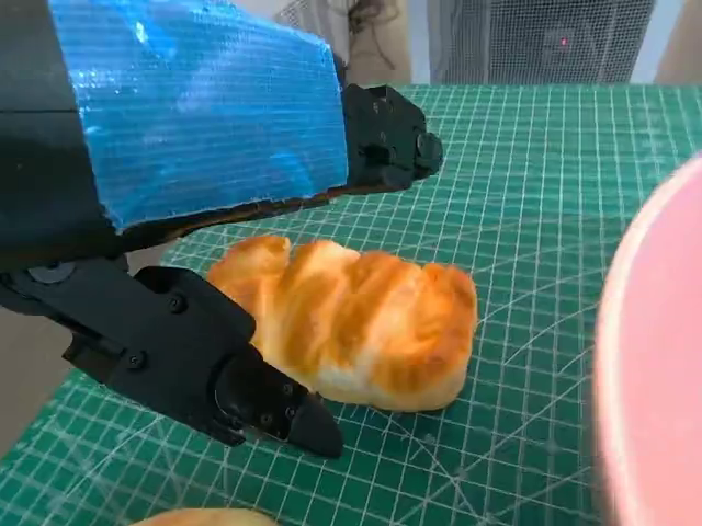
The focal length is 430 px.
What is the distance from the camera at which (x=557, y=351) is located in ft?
0.57

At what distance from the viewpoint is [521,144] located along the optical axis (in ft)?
0.88

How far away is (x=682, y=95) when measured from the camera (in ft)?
0.89

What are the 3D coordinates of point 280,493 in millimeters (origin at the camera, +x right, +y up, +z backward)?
(-25, -83, -156)

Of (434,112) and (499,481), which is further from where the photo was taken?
(434,112)

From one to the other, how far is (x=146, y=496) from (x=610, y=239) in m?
0.23

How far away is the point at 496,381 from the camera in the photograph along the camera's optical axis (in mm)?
170

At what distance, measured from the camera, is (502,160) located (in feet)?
0.85

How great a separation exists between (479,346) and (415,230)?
3.02 inches

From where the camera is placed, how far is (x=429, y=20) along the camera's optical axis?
1040 mm

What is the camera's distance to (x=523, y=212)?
22.8cm

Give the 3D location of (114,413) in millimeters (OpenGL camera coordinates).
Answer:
(-104, -66, -190)

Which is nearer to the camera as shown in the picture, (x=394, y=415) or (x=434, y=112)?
(x=394, y=415)

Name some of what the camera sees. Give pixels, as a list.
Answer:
- bread (351, 322)

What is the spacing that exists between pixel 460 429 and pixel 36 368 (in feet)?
0.67

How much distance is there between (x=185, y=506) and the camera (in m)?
0.16

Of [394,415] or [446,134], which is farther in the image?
[446,134]

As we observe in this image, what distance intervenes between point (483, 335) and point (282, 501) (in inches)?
4.05
